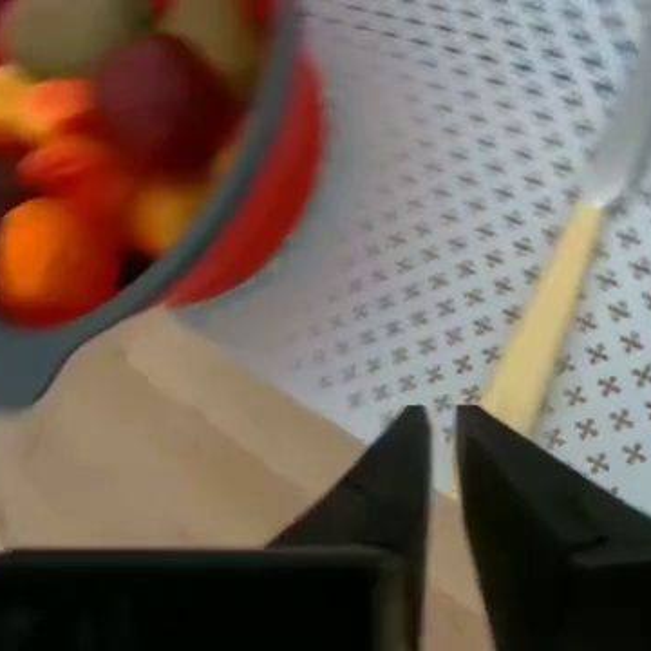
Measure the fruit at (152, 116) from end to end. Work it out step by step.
Actual span ≈ 4.1 cm
Edge pixels: (119, 150), (206, 63)
Span in pixels = √((206 - 119)² + (150 - 63)²) = 123 px
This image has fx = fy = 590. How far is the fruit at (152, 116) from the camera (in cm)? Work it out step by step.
Distance from the camera = focal length × actual span / span in pixels = 590 × 4.1 / 123 = 19.7 cm
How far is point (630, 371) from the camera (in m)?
0.18
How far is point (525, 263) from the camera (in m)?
0.20
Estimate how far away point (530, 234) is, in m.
0.21
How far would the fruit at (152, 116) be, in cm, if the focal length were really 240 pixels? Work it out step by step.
Distance from the camera = focal length × actual span / span in pixels = 240 × 4.1 / 123 = 8.0 cm
